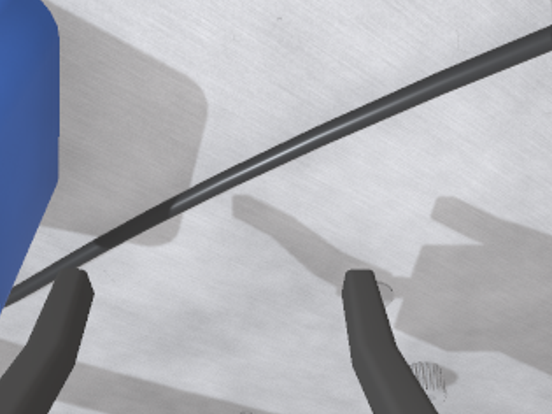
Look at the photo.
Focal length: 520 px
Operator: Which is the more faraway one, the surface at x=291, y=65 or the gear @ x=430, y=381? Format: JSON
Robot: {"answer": "gear @ x=430, y=381"}
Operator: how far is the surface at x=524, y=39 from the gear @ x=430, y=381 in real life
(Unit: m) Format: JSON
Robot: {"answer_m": 0.181}
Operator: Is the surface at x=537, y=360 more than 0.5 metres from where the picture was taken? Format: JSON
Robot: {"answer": false}
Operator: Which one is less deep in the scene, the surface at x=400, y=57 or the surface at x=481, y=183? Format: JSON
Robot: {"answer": "surface at x=400, y=57"}
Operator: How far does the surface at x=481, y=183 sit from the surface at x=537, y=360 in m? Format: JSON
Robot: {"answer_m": 0.140}
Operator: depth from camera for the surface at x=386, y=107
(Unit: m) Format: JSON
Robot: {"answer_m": 0.161}
